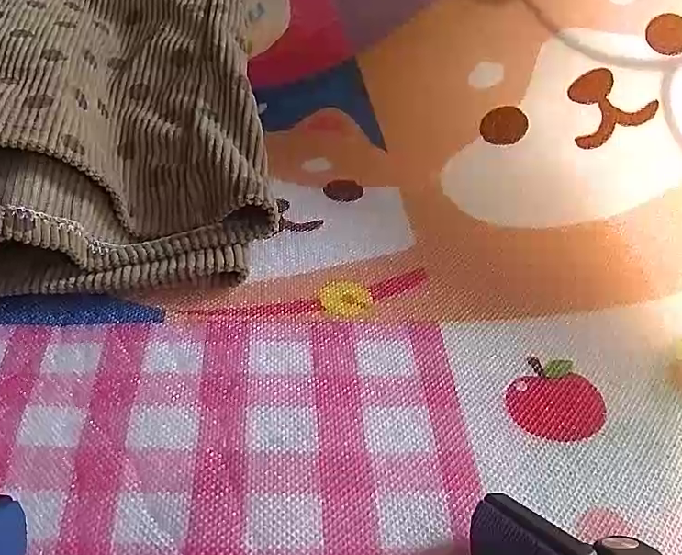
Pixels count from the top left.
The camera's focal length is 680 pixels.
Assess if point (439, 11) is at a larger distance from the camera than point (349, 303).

Yep

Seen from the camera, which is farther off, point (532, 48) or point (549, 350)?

Point (532, 48)

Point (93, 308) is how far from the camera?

Approximately 21.1 centimeters

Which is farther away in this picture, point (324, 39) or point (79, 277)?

Point (324, 39)

